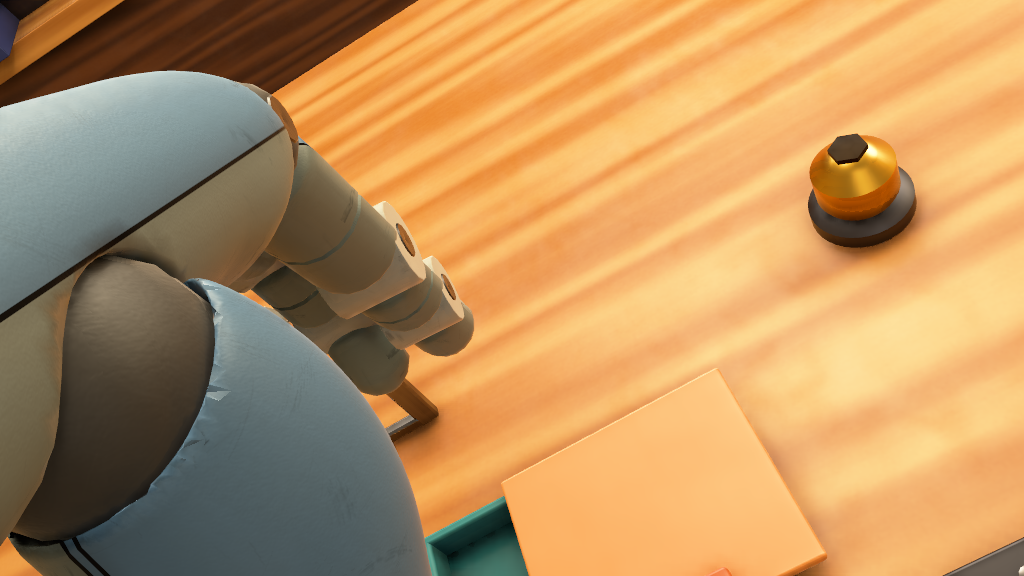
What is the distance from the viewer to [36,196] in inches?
4.21

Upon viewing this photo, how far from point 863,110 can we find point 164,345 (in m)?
0.507

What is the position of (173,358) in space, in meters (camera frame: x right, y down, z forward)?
(-0.043, 0.009, 0.110)

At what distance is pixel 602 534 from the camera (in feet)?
1.370

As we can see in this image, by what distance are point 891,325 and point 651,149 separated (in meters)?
0.214

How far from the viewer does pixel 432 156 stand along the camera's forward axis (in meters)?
0.703

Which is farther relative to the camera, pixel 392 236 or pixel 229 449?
pixel 392 236

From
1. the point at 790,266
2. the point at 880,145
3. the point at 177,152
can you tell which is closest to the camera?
the point at 177,152

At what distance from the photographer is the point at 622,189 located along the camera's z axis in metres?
0.584

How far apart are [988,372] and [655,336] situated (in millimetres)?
171

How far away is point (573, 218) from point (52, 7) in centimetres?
120.8

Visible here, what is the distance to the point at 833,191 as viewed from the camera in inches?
18.02

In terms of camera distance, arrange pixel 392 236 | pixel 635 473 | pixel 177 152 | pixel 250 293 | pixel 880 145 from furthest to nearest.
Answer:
pixel 250 293 > pixel 880 145 > pixel 635 473 > pixel 392 236 > pixel 177 152

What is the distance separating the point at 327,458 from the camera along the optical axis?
0.121 m

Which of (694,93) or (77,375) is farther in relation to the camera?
(694,93)

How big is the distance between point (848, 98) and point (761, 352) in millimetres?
186

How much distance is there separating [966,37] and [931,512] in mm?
303

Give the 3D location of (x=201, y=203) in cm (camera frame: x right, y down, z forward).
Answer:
(-5.0, -1.4, 14.0)

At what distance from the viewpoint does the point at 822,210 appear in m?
0.483

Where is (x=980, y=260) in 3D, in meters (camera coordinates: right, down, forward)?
(0.238, -0.014, 0.440)

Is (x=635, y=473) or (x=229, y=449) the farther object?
(x=635, y=473)

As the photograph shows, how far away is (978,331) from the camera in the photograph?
419 mm

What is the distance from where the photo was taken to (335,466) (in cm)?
12.2
